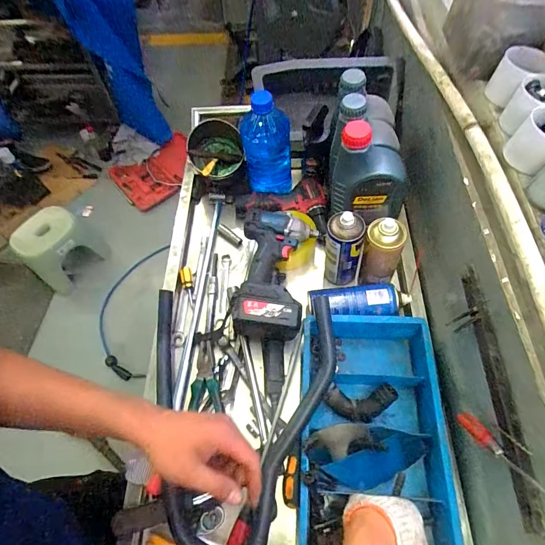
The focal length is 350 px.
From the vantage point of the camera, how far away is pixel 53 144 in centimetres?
199.8

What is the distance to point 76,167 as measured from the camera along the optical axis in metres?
2.01

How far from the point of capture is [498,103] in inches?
20.62

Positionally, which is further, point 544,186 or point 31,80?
point 31,80

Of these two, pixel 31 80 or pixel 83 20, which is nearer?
pixel 83 20

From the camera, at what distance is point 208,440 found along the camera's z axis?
0.38 meters

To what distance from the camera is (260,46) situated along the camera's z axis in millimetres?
1892

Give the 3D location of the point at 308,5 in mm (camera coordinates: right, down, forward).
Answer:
(129, -967, 1286)

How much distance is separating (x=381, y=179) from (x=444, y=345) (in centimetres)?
30.9

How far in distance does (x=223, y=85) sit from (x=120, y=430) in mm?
2480

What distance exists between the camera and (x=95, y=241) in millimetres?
1699

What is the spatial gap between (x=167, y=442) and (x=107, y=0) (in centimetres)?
161.8

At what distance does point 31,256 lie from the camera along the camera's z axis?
1565 mm

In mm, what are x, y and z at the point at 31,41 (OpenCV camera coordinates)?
(-1181, -1131, 1738)

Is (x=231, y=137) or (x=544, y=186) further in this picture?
(x=231, y=137)

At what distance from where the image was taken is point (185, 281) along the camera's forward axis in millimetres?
712

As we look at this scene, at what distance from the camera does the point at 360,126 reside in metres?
0.56

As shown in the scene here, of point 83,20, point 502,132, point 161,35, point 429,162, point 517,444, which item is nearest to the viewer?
point 517,444

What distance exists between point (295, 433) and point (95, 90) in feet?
6.87

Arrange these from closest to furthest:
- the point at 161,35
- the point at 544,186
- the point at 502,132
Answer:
the point at 544,186, the point at 502,132, the point at 161,35

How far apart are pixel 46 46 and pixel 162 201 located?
2.951 feet

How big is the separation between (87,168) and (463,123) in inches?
78.20

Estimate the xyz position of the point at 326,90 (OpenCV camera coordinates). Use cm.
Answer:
(13.8, -46.2, 90.2)
